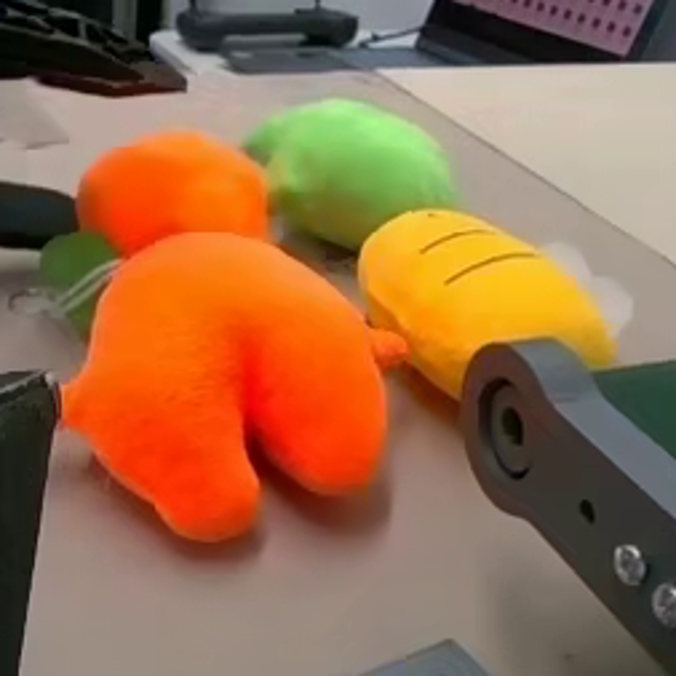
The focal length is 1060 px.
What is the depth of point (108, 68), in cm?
37.0
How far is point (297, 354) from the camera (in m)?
0.298
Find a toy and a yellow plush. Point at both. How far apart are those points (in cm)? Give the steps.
Toy: at (223, 346), depth ≈ 29.5 cm
Yellow plush: at (452, 281), depth ≈ 34.3 cm
Offset across the image ≈ 7.4 cm
Depth offset = 34.3 - 29.5 = 4.8 cm
Total distance = √(offset across the image² + depth offset²) = √(7.4² + 4.8²) = 8.8 cm
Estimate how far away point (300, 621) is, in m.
0.258
